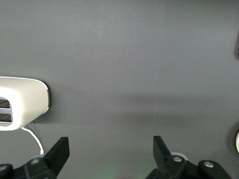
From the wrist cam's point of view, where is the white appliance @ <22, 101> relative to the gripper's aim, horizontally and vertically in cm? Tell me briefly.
Shift it 26.8 centimetres left and 1.3 centimetres up.

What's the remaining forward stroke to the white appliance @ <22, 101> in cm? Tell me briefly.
Around 24.4 centimetres to go.

